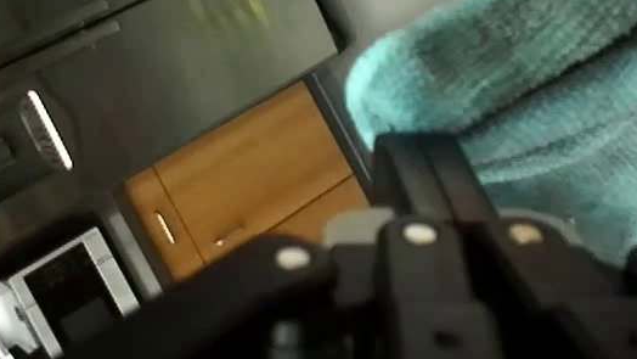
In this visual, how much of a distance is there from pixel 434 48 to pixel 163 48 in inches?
101.43

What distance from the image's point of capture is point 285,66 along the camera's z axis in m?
2.853

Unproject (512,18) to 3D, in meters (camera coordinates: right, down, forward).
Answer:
(0.035, -0.029, 0.161)

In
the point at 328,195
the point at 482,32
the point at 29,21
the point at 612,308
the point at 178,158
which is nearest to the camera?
the point at 612,308

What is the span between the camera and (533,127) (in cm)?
16.7

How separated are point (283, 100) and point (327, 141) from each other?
21.6cm

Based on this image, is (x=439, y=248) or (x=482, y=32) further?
(x=482, y=32)

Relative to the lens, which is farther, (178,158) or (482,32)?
(178,158)

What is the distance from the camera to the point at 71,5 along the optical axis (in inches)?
101.25

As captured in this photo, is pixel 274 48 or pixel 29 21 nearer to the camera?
pixel 29 21

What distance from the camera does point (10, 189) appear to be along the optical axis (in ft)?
8.212

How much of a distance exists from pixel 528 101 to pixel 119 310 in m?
2.796

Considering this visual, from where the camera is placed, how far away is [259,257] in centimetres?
11.8

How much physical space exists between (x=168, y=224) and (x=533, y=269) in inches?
103.60

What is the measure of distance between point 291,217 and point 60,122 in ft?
2.725

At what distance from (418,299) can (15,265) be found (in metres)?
2.831

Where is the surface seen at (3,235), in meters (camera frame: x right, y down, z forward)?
(-0.890, 0.157, 2.485)

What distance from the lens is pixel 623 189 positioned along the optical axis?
181 millimetres

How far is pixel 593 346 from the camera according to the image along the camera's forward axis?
0.099 meters

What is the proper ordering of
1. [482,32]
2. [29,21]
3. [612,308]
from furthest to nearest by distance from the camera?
[29,21], [482,32], [612,308]

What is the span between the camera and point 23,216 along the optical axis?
98.90 inches

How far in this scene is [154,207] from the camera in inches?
106.43

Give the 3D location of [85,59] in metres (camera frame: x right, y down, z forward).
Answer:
(-0.683, -0.352, 2.556)
